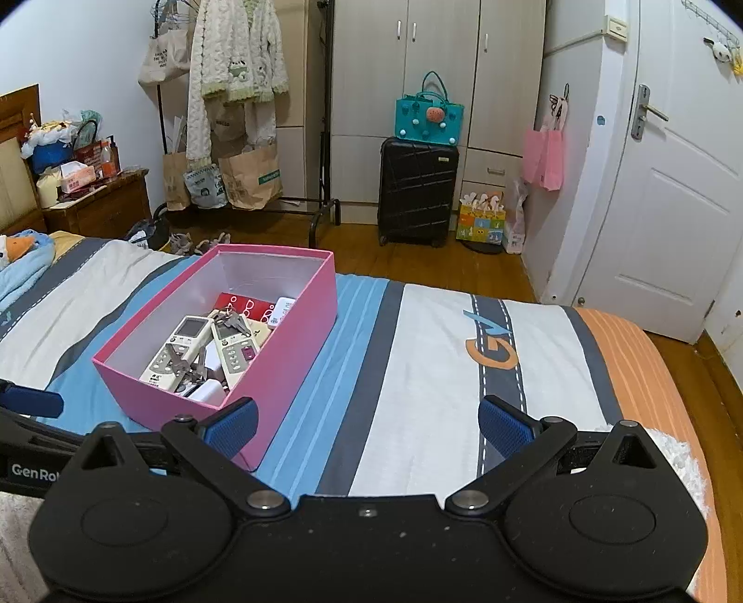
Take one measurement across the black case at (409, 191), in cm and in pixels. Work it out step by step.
Physical size ≈ 35.6 cm
Edge pixels: (379, 190), (454, 194)
Size in pixels = sqrt((454 - 379)^2 + (194 - 190)^2) = 75 px
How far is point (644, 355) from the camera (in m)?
0.467
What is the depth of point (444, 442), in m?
0.360
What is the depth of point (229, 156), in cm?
148.3
